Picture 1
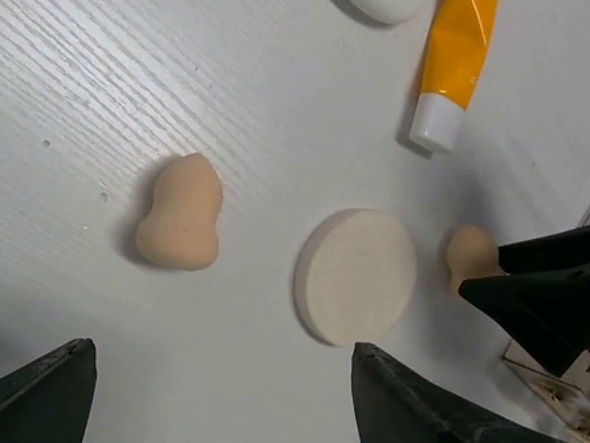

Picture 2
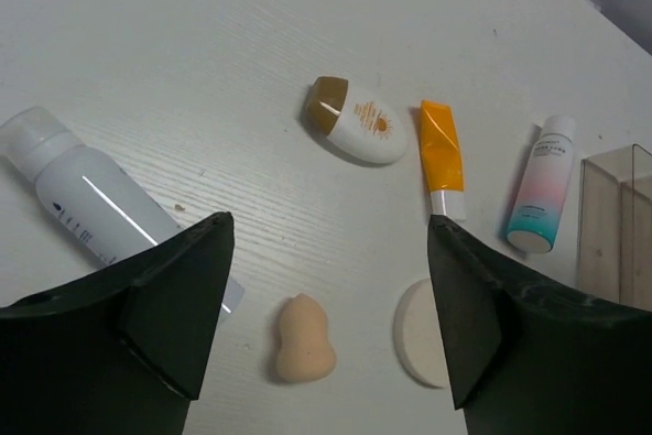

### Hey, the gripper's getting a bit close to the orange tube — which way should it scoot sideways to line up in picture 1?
right

